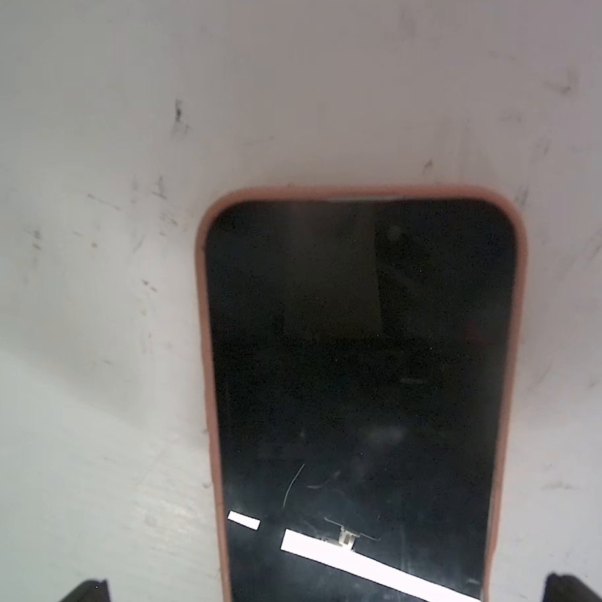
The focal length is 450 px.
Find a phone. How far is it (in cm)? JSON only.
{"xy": [362, 288], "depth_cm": 10.2}
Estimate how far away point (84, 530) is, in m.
0.130
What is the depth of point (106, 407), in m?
0.120
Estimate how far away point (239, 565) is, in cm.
12.1
